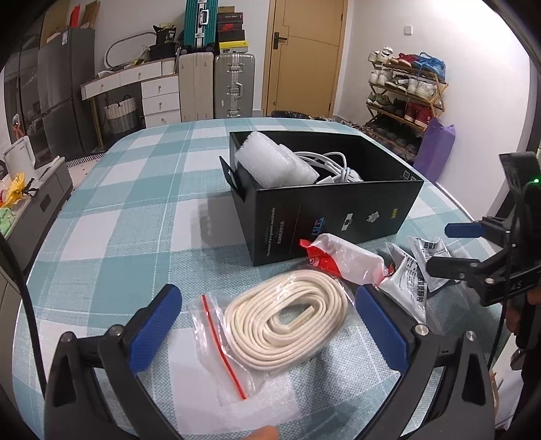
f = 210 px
Please tell me the depth of the surface at (x=101, y=277) as seen from the camera. (in inches) -> 5.4 inches
Please tell me the depth of the surface at (x=345, y=212) as seen from the camera. (in inches) -> 6.1 inches
Please tell me the depth of the surface at (x=416, y=196) as seen from the camera. (in inches) -> 7.0 inches
Please tell me the depth of the surface at (x=190, y=236) as seen from the camera. (in inches) -> 7.4 inches
Please tell me the depth of the surface at (x=203, y=52) as seen from the camera. (in inches) -> 46.9 inches
Please tell me the depth of the surface at (x=249, y=200) as seen from the camera. (in inches) -> 5.7 inches
Please estimate how far the surface at (x=249, y=200) lies from the surface at (x=345, y=212). (in inches) -> 3.0 inches
For this image, determine the depth of the surface at (x=217, y=71). (in inches) -> 53.0 inches
